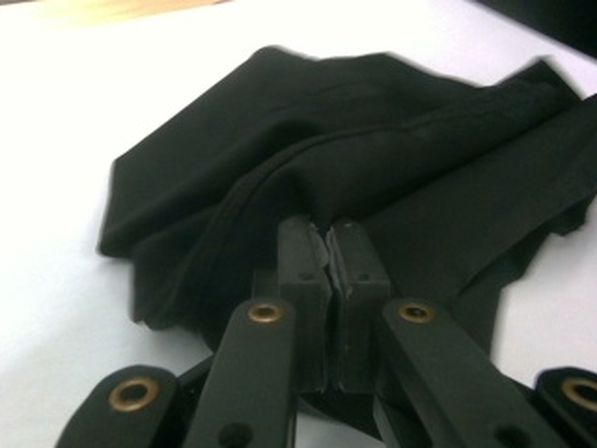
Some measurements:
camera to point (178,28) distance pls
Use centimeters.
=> 31.9 cm
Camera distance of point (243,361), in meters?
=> 0.061 m
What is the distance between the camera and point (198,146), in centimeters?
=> 21.5 cm
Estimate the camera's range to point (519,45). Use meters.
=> 0.420 m
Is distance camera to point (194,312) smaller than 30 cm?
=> yes
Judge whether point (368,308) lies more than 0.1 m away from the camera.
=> no
